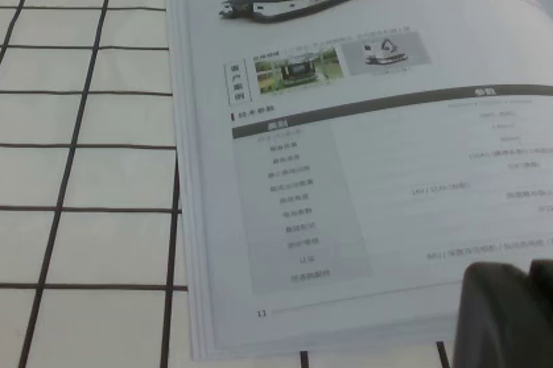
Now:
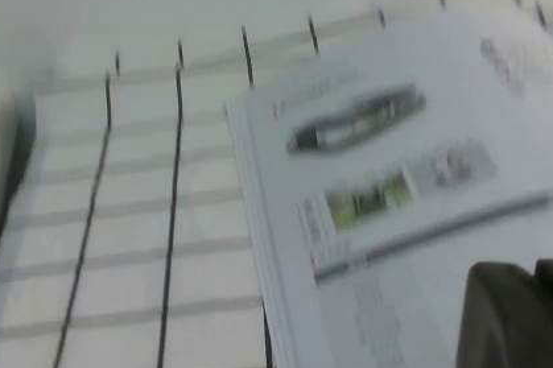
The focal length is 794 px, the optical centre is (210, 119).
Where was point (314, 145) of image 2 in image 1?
[250, 13]
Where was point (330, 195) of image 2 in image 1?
[259, 61]
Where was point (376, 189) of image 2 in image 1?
[307, 61]
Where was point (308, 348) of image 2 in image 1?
[217, 197]
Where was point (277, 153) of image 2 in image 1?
[210, 16]
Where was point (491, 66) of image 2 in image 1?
out of view
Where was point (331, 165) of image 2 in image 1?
[265, 35]
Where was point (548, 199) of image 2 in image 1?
[475, 94]
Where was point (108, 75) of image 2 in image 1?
out of view
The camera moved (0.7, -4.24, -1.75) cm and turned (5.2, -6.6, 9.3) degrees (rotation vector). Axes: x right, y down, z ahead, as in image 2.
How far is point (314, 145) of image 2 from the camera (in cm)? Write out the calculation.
Same point in image 1: (250, 13)
Lens distortion: small
Corrected for the turn = (250, 13) rotated by (-5.2, 6.6, -9.3) degrees = (330, 72)
Shift in y = 72 - 145 = -73 px
Pixels from centre = 72 - 119 = -47 px
Depth = (focal length * move down - pixels from centre * move ahead) / shift = (794 * (-4.24) - (-47) * (-1.75)) / (-73) = (-3366.56 - 82.25) / (-73) = -3448.81 / (-73) = 47.2 cm
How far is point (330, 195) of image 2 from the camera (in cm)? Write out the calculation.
Same point in image 1: (259, 61)
Lens distortion: small
Corrected for the turn = (259, 61) rotated by (-5.2, 6.6, -9.3) degrees = (347, 118)
Shift in y = 118 - 195 = -77 px
Pixels from centre = 118 - 119 = -1 px
Depth = (focal length * move down - pixels from centre * move ahead) / shift = (794 * (-4.24) - (-1) * (-1.75)) / (-77) = (-3366.56 - 1.75) / (-77) = -3368.31 / (-77) = 43.7 cm
